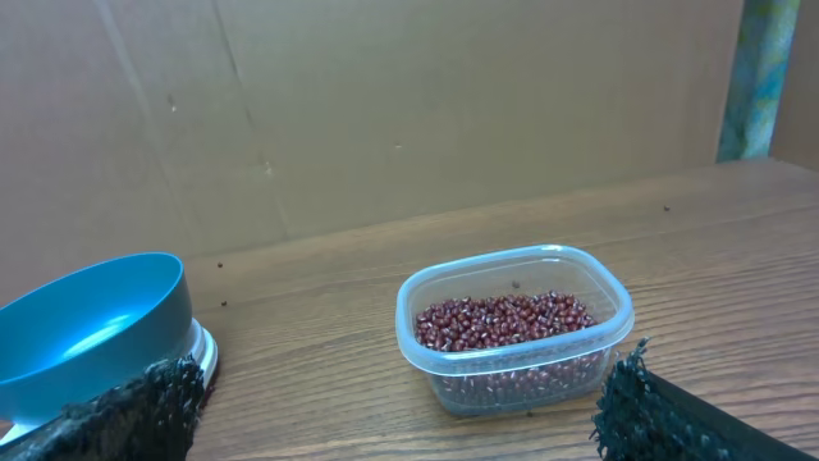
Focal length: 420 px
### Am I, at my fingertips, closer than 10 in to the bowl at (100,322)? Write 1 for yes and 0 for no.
0

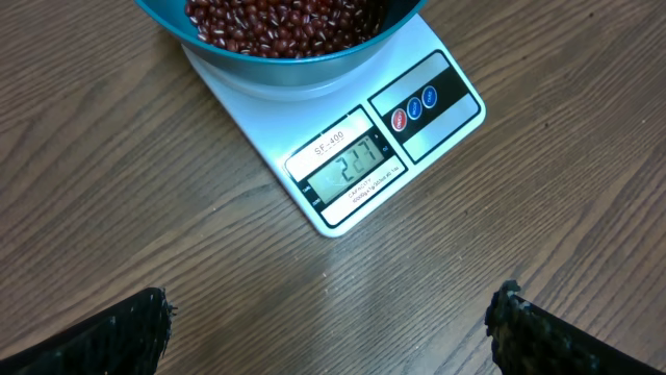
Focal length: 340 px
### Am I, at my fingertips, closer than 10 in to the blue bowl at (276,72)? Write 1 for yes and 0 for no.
1

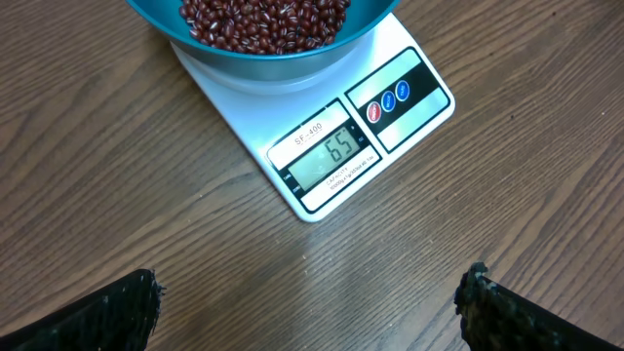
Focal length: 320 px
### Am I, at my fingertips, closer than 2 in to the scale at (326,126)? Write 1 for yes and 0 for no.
0

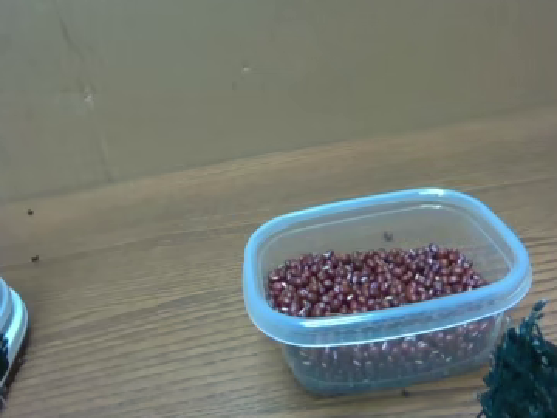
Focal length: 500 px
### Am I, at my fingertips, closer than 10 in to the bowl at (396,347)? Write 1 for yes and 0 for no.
1

